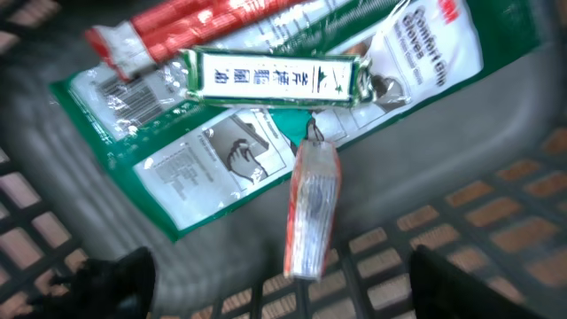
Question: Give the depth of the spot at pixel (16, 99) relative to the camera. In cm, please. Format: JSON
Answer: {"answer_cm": 20.7}

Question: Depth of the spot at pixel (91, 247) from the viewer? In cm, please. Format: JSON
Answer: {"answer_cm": 22.9}

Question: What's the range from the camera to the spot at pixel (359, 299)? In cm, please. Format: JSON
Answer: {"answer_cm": 16.3}

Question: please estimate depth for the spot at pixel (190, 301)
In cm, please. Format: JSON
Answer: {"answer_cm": 24.2}

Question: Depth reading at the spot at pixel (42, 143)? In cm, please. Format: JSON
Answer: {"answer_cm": 21.8}

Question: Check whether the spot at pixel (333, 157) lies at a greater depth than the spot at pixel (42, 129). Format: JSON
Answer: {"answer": false}

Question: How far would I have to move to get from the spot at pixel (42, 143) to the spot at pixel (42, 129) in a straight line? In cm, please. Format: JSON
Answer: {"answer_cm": 1.1}

